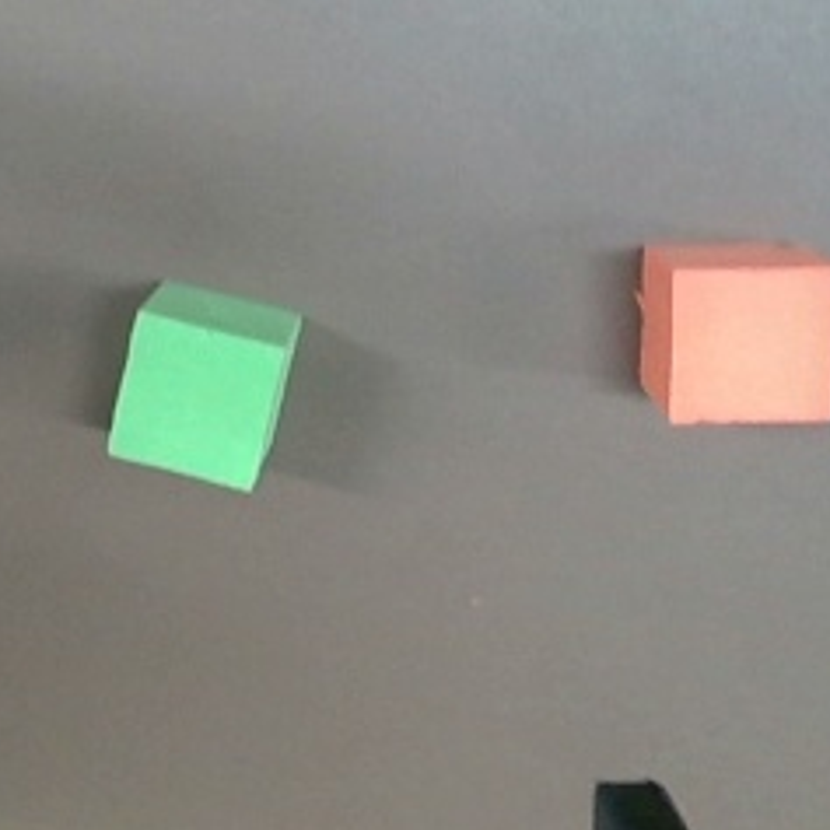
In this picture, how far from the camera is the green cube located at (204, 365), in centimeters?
51.9

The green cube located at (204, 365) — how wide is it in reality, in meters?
0.062

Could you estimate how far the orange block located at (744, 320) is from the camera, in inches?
19.5

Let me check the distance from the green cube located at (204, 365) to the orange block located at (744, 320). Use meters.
0.201

